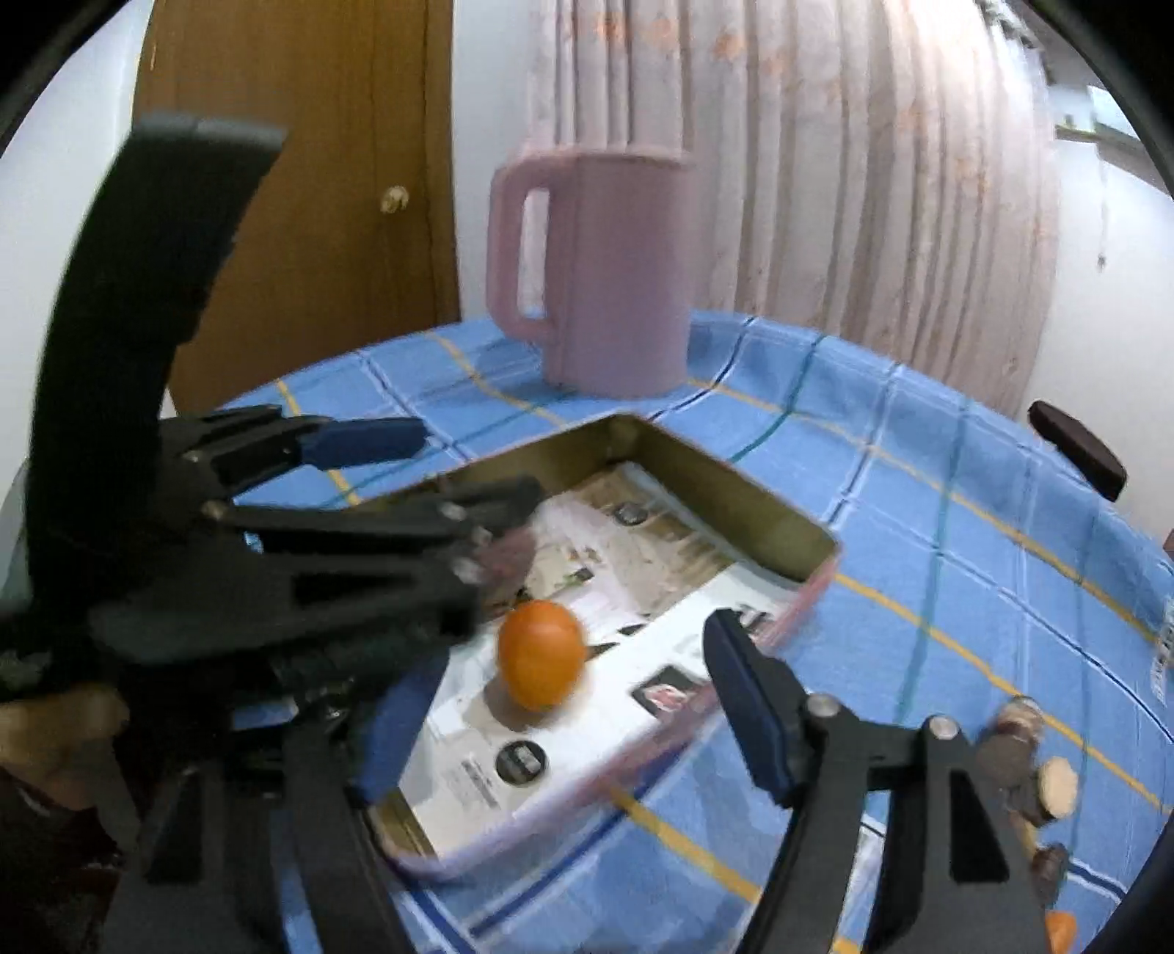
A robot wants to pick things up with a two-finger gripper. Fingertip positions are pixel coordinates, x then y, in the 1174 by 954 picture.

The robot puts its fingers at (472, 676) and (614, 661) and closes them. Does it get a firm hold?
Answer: Yes

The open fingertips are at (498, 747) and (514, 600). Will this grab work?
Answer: No

